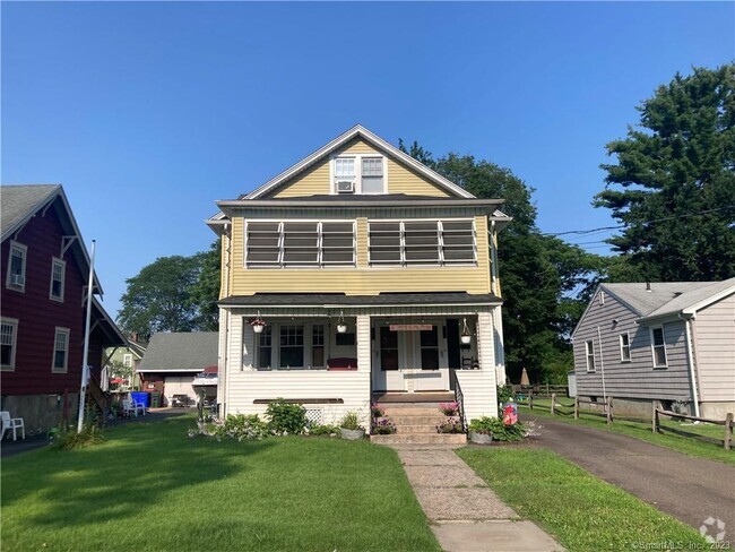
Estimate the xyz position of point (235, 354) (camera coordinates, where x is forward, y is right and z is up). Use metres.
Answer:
(15.52, -3.89, -2.32)

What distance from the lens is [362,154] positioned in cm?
1908

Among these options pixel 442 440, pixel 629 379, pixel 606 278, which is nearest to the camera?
pixel 442 440

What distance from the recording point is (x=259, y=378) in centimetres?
1506

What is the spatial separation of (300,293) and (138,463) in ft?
25.0

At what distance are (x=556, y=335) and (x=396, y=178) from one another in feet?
128

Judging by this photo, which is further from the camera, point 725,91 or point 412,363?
point 725,91

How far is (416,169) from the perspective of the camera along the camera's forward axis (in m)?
18.8

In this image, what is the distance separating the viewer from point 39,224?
1977 cm

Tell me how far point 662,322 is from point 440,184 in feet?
34.1

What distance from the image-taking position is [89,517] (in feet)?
21.4

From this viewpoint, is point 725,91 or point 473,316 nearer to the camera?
point 473,316

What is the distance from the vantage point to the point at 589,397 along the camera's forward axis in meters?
27.2

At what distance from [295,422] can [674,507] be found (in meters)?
9.30

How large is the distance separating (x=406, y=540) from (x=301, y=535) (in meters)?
1.19

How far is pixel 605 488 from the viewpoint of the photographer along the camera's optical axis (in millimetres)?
8562

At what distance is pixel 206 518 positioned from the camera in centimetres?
645

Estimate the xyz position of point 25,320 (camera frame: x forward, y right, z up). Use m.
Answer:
(18.80, -12.24, -1.60)

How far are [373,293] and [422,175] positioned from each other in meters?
4.92

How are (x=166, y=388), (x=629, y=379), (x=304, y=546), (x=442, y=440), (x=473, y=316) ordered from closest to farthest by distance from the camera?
(x=304, y=546) < (x=442, y=440) < (x=473, y=316) < (x=629, y=379) < (x=166, y=388)

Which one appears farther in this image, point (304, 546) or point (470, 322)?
point (470, 322)

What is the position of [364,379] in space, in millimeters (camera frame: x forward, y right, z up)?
(14766, -79, -2908)

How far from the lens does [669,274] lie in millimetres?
40625
